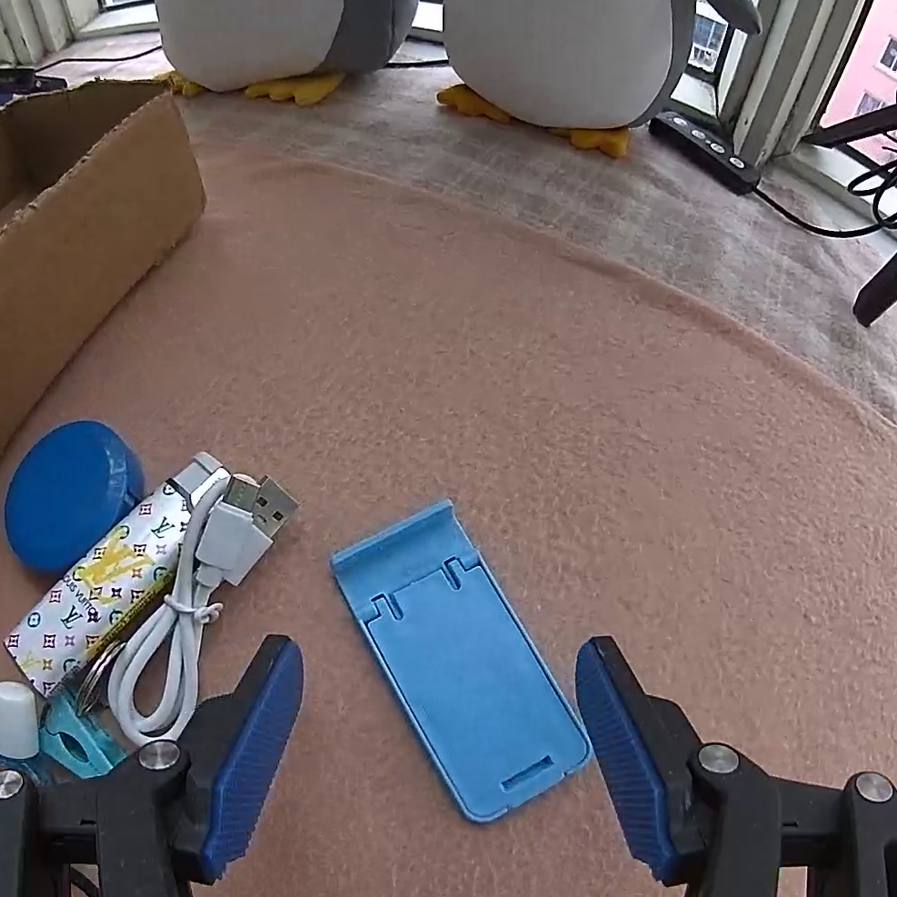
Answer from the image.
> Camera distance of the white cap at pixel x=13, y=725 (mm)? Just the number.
103
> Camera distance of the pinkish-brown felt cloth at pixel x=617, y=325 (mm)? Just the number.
184
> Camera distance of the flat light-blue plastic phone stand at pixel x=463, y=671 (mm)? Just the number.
133
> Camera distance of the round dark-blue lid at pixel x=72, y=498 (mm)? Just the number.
140
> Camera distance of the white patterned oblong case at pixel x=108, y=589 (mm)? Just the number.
125
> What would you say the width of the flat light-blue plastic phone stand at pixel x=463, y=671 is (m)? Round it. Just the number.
0.04
